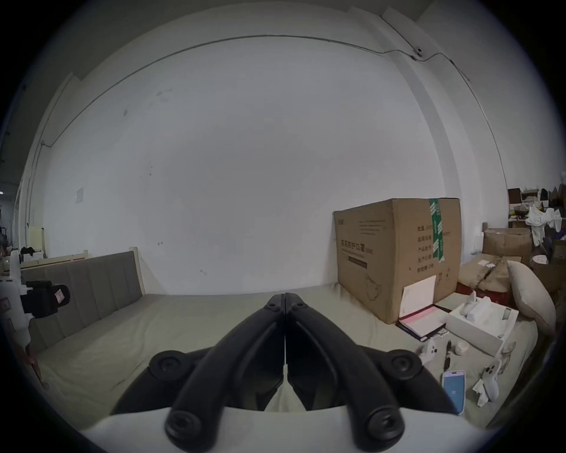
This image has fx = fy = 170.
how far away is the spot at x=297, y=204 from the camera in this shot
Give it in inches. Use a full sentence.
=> The z-distance from the camera to the spot at x=297, y=204 is 43.2in.
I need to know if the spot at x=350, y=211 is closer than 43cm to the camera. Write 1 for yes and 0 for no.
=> 0
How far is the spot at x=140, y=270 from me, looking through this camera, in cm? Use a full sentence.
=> From the lens, the spot at x=140, y=270 is about 98.4cm away.
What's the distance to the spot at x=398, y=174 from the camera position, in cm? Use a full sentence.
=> The depth of the spot at x=398, y=174 is 115.0cm.
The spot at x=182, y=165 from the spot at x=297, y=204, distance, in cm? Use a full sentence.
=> Going straight from the spot at x=182, y=165 to the spot at x=297, y=204 covers 88.8cm.
